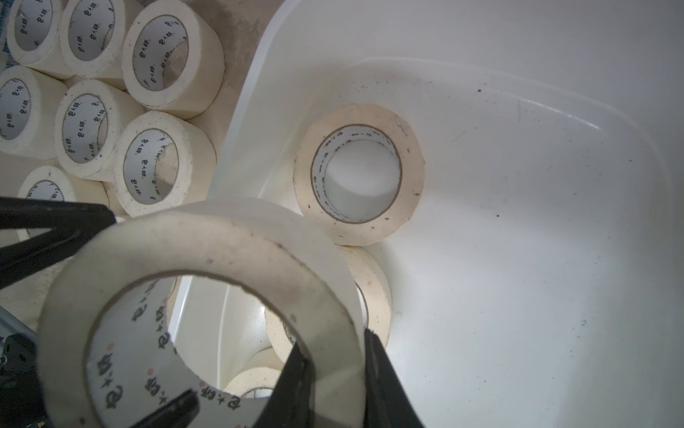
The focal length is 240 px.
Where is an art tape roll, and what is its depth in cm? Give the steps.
Location: (359, 123)
Edges: (327, 115), (391, 234)
Apparent size = √((391 − 327)² + (234 − 115)²) = 135 px
Real size ≈ 11.6 cm
Distance = focal length × real size / apparent size = 240 × 11.6 / 135 = 20.6 cm
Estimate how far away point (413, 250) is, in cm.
23.4
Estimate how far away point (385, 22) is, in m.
0.21
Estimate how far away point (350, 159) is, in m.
0.25
